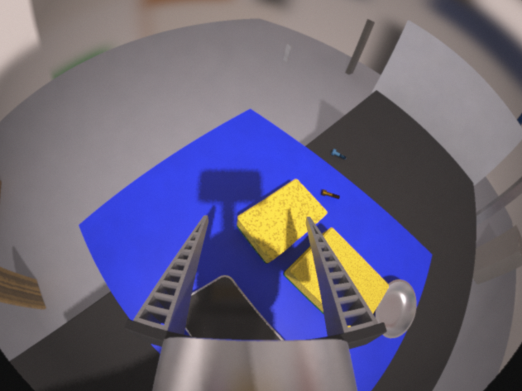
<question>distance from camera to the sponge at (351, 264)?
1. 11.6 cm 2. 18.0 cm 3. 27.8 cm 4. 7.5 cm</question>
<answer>2</answer>
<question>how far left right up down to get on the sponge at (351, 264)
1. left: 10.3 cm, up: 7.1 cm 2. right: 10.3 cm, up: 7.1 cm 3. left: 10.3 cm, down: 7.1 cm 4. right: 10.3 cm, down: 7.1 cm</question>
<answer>4</answer>
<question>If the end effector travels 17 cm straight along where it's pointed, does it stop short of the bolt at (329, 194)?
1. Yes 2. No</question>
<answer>2</answer>
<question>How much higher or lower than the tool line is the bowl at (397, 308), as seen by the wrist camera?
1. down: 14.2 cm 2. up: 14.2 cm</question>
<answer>1</answer>
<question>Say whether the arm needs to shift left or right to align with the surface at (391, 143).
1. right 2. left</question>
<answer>1</answer>
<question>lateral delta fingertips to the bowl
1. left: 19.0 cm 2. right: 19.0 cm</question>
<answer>2</answer>
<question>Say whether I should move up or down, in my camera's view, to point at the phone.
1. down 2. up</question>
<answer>1</answer>
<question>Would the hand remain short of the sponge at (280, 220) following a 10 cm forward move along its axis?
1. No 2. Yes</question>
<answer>1</answer>
